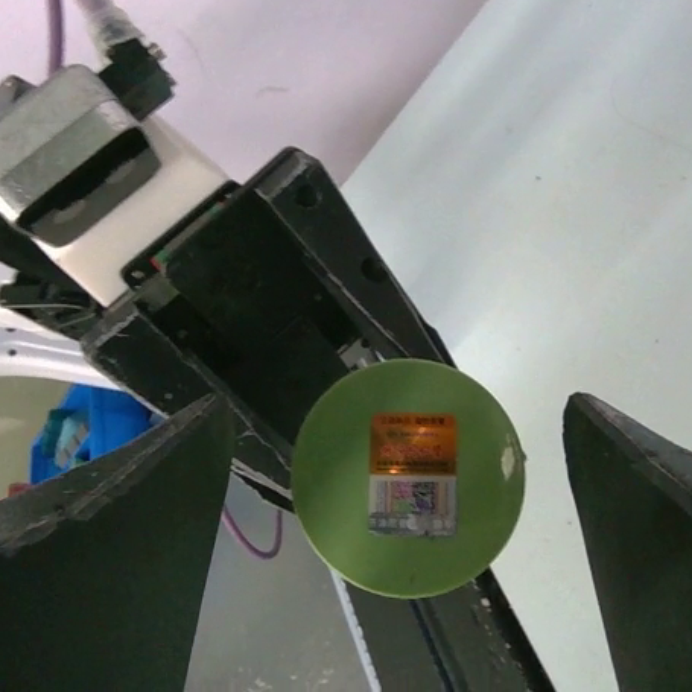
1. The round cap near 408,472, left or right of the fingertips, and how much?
With respect to the gripper tips, the lateral displacement of the round cap near 408,472 is 0.2 centimeters right.
